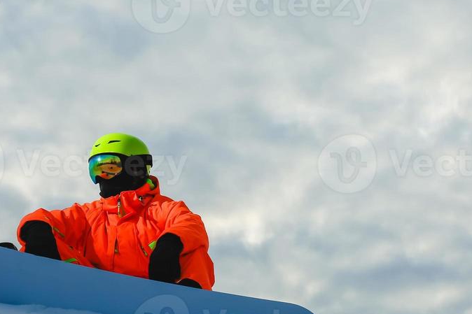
greater camera distance (the snowboarder, the snowboard): The snowboarder
greater camera distance (the green helmet at (119, 157), the spot at (25, 273)): The green helmet at (119, 157)
straight-line distance the snowboard at (85, 289) to the green helmet at (119, 157): 0.74 metres
the spot at (76, 233) camera depth: 2.87 metres
camera depth of the spot at (146, 225): 2.80 metres
the spot at (138, 221) depth value: 2.83 metres
